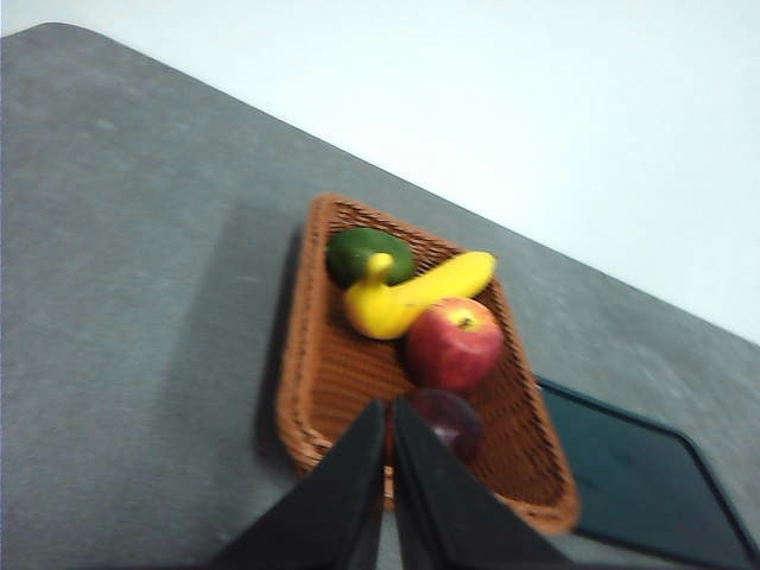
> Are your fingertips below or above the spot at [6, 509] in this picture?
Above
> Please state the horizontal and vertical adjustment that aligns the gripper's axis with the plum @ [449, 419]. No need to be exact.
Right: 3cm, then down: 12cm
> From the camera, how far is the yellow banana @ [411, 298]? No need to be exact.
43cm
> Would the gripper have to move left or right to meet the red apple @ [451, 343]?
Right
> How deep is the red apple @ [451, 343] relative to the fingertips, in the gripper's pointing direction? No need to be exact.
24cm
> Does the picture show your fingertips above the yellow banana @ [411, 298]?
No
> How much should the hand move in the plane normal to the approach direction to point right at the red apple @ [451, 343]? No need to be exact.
Right: 4cm, then down: 10cm
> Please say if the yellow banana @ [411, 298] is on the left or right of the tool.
Right
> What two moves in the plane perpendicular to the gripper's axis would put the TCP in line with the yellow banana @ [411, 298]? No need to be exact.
Right: 2cm, then down: 9cm
